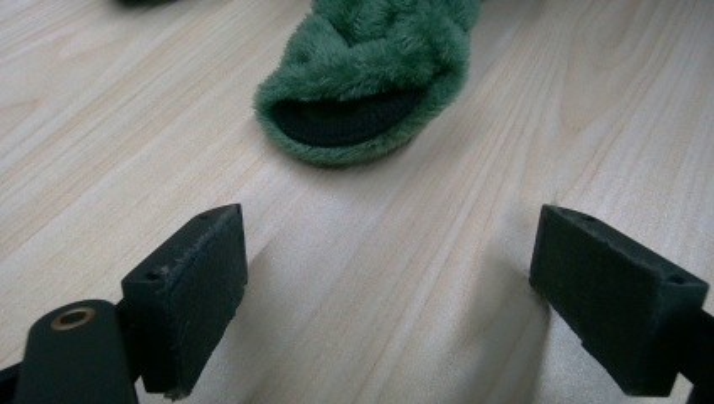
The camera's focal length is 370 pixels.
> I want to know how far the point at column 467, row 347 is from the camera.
9.5 cm
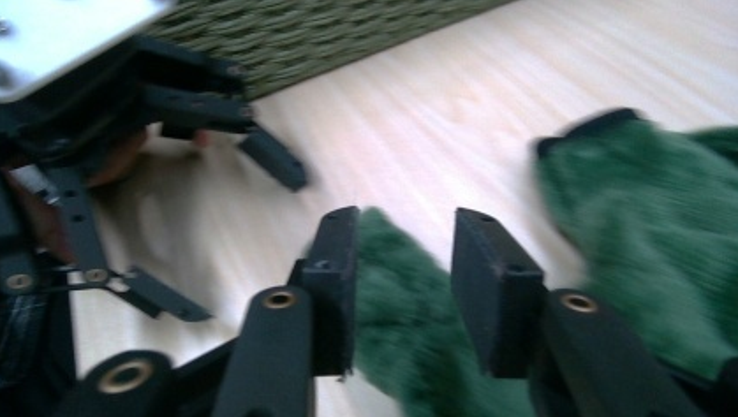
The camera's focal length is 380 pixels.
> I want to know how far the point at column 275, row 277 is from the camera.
19.4 cm
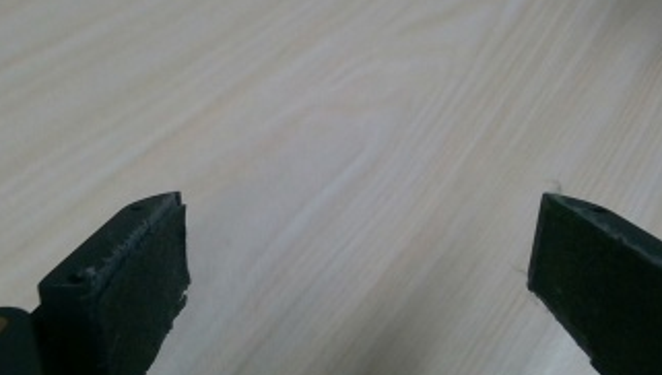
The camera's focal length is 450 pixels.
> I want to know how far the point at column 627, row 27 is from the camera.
21.8 cm
